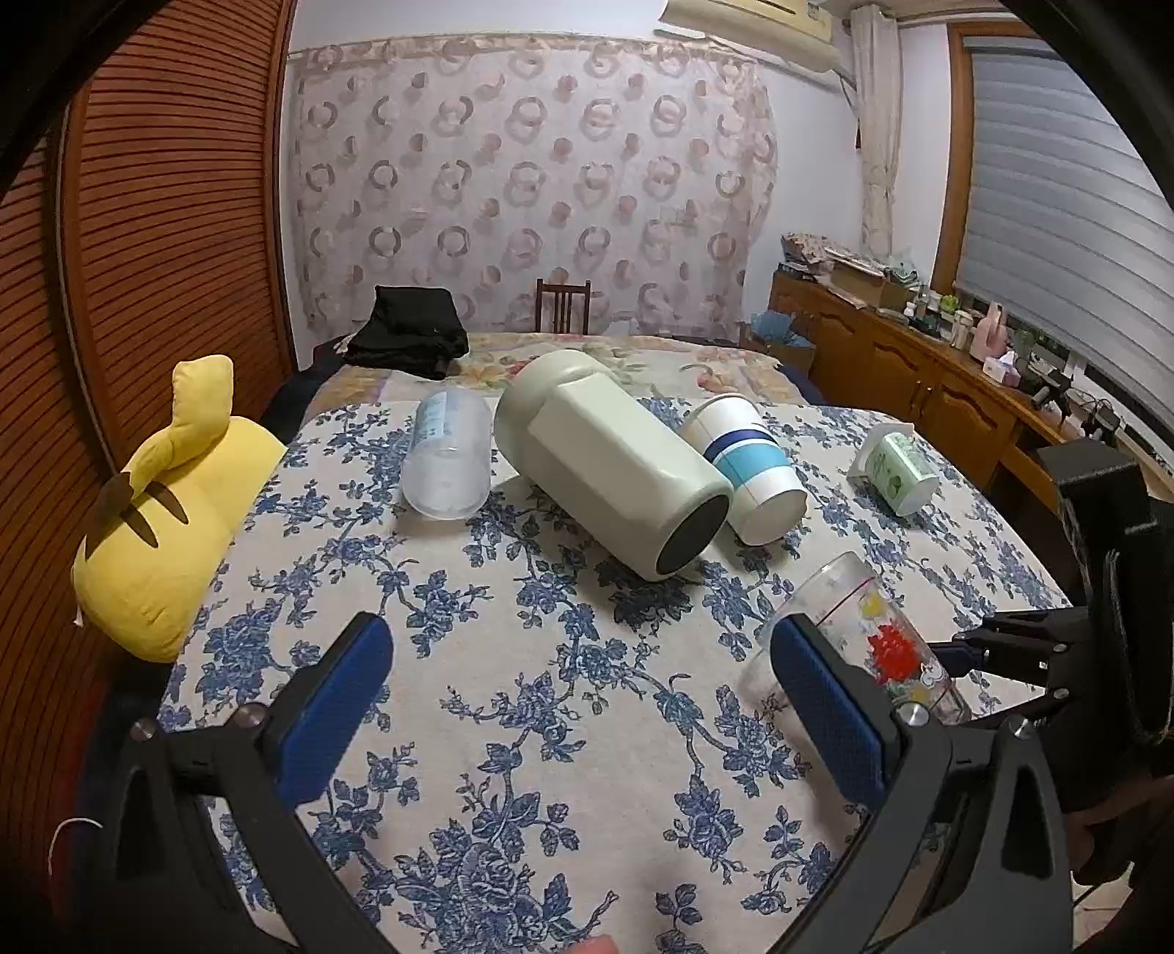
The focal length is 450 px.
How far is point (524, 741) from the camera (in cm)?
16.7
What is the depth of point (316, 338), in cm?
185.2
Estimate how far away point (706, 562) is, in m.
0.262
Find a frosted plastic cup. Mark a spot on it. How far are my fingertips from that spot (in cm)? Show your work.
Where the fingertips would meet: pixel (583, 605), depth: about 13.1 cm
Frosted plastic cup: pixel (446, 465), depth: about 25.5 cm
Forward = object depth - fingertip depth = 25.5 - 13.1 = 12.4 cm
Right of the fingertips: about -8.0 cm
Down from the fingertips: about -4.8 cm
Distance = sqrt(forward^2 + right^2 + down^2) = sqrt(12.4^2 + (-8.0)^2 + (-4.8)^2) = 15.5 cm
